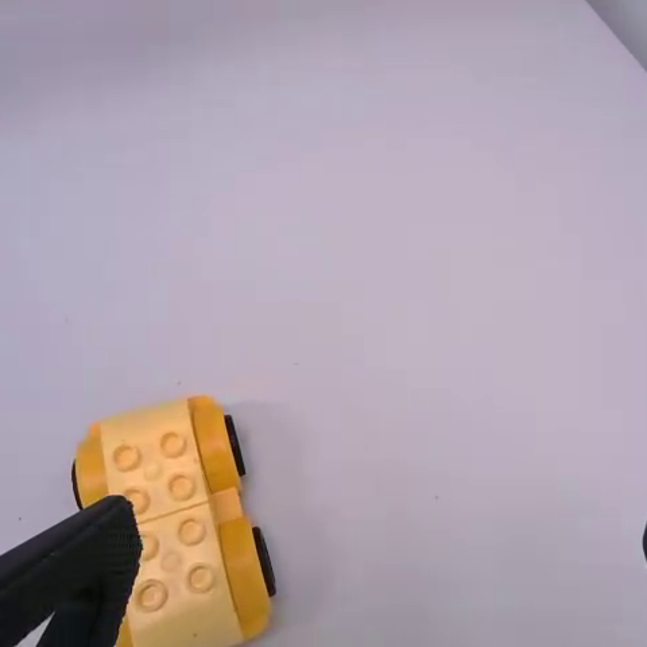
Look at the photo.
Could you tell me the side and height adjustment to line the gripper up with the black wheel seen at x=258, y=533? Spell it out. Left five centimetres; down nine centimetres
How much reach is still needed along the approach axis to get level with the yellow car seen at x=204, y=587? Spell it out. Five centimetres
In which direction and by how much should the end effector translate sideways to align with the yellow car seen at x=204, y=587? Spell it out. Left six centimetres
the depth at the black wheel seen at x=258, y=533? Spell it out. Twenty-one centimetres
